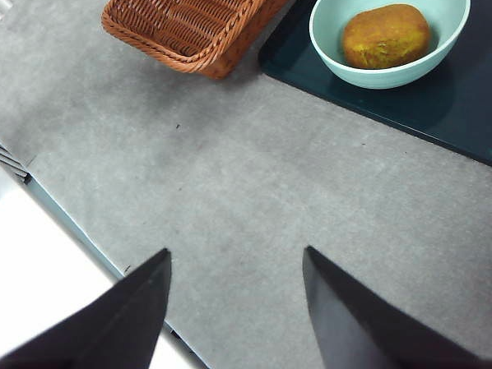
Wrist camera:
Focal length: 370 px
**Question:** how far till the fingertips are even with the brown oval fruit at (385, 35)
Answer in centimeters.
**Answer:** Around 22 centimeters

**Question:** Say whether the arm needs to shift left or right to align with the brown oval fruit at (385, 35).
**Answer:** Right

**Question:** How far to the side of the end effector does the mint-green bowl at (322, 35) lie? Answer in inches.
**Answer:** 3 inches right

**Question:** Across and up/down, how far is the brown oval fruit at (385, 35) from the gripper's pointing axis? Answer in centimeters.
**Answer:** 12 centimeters right, 6 centimeters up

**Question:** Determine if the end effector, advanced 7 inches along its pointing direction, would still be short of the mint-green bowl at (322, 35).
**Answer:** Yes

